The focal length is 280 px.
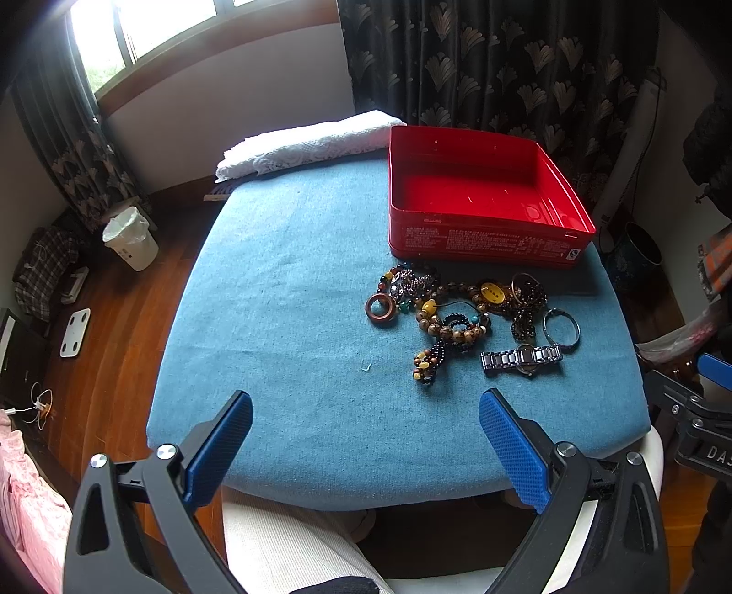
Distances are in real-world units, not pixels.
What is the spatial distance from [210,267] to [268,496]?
0.287 meters

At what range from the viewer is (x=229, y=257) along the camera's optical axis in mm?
335

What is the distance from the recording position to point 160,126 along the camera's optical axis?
0.855 metres

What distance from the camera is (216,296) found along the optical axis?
305 mm

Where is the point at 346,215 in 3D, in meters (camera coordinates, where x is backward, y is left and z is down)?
(-0.355, 0.026, -0.125)

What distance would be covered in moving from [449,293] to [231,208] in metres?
0.356

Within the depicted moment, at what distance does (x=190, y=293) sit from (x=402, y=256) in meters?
0.270

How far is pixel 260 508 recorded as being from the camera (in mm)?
219

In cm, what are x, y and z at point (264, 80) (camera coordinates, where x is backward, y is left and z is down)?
(-76.6, 39.6, -90.4)

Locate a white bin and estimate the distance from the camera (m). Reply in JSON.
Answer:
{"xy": [131, 242], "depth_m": 0.942}

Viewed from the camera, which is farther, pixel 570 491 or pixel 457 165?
pixel 457 165

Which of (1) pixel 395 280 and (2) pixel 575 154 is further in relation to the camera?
(2) pixel 575 154

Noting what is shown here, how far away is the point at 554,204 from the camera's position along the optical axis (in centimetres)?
32.8

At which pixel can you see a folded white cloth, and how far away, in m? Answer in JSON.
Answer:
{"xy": [302, 142], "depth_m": 0.412}

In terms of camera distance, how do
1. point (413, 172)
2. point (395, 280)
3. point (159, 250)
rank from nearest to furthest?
point (395, 280)
point (413, 172)
point (159, 250)

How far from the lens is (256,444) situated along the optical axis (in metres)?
0.215

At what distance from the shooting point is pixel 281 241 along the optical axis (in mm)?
342

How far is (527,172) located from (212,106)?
1228 millimetres

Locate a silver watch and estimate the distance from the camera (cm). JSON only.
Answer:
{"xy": [522, 357], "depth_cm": 23.0}

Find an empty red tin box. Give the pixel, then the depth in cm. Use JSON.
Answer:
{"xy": [481, 197], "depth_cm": 36.3}

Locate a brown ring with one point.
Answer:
(381, 310)

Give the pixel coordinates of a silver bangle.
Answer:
[562, 327]

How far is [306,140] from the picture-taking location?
1.359ft
